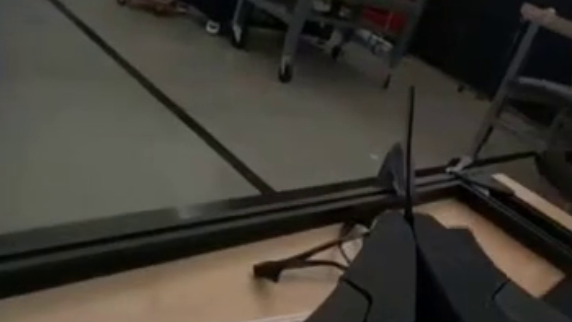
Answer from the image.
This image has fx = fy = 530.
Q: Along the viewing direction, how far away is the spot at pixel [224, 125]? (in meters) Answer in JSON.
A: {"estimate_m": 2.55}
Q: Is it the case that the spot at pixel [192, 125] lies farther from the camera than the spot at pixel [389, 272]? Answer in JSON.
A: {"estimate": true}
Q: checking depth order, the spot at pixel [157, 141] or the spot at pixel [214, 58] nearer the camera? Answer in JSON.
A: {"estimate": "spot at pixel [157, 141]"}
